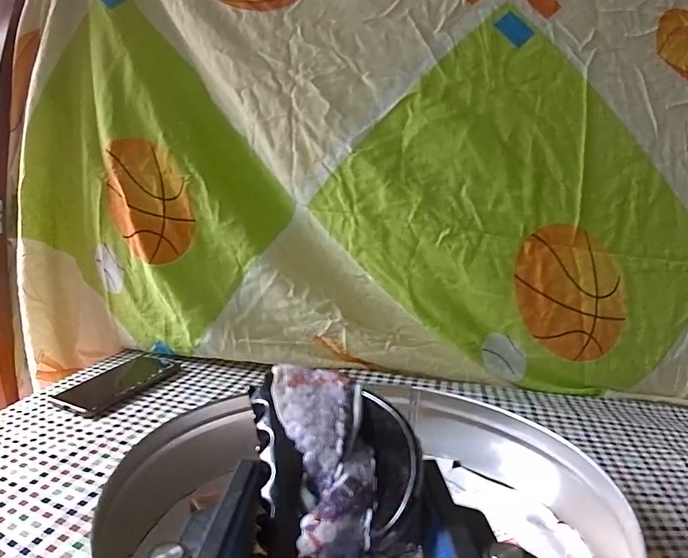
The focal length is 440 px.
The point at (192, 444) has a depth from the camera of 250 mm.
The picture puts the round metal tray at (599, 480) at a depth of 185 mm.
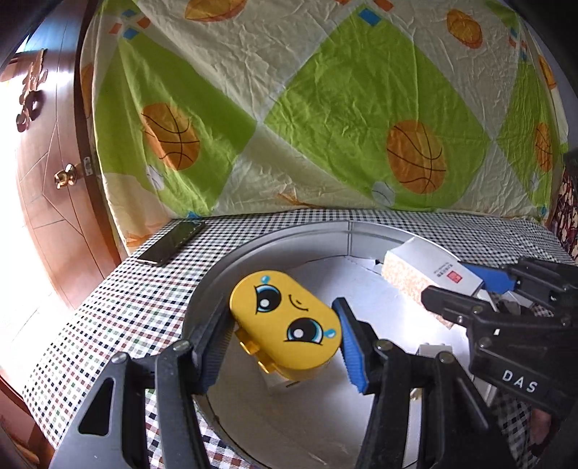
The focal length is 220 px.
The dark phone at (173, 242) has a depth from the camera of 392 mm.
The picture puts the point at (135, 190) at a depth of 458 mm.
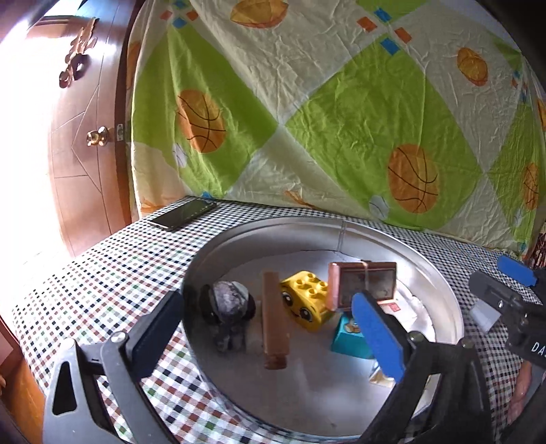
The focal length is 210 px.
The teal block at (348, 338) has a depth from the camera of 149 mm.
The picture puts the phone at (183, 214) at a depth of 423 mm.
